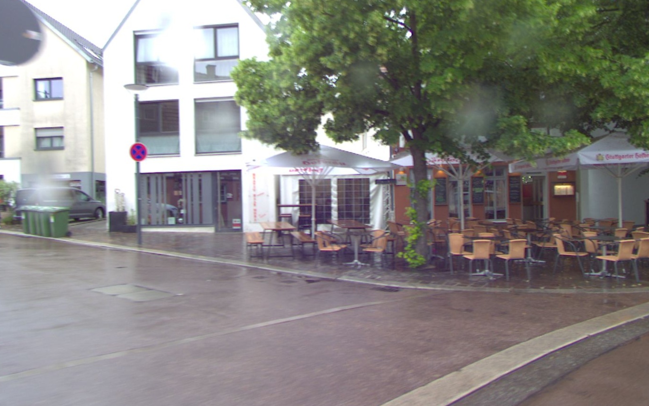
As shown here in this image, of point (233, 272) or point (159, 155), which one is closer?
point (233, 272)

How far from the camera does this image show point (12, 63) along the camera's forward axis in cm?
376

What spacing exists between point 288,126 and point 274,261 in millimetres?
3074

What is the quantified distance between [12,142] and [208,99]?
14.5 meters

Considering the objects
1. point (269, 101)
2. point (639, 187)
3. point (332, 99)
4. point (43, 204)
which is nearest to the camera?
point (332, 99)

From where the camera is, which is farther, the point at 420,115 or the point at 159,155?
the point at 159,155

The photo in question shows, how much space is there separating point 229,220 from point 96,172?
11388 millimetres

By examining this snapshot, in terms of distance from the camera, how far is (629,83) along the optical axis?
8.78m

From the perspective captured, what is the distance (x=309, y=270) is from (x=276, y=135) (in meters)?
3.17

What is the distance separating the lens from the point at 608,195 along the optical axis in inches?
919

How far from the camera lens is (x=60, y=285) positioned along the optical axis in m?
7.44

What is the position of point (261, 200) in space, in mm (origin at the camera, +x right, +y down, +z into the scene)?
(-2484, -90, 18167)

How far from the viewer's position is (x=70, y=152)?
85.2ft

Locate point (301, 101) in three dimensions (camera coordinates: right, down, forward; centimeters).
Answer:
(-56, -221, 1067)

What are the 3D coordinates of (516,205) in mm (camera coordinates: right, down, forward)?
(6835, 69, 17694)

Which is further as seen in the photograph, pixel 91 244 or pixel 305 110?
pixel 91 244

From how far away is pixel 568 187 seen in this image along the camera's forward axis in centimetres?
1773

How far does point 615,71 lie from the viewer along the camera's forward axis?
9.00 meters

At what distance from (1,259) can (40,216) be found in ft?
24.1

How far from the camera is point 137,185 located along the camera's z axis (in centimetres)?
1840

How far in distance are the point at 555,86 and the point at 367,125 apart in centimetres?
391

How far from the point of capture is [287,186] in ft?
58.3

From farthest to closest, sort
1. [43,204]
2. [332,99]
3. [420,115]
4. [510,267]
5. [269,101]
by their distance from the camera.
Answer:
[43,204] → [269,101] → [420,115] → [332,99] → [510,267]
